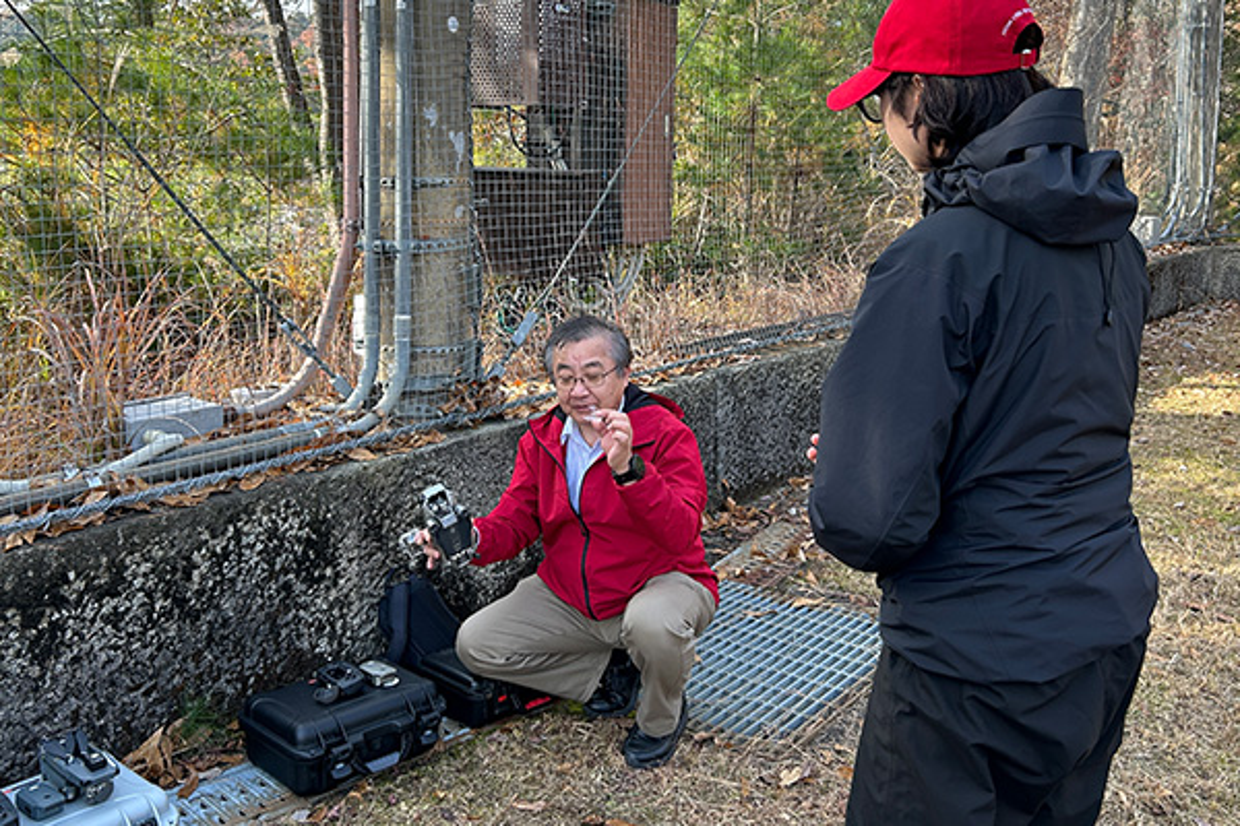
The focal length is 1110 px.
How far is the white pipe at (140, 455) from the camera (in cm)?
332.2
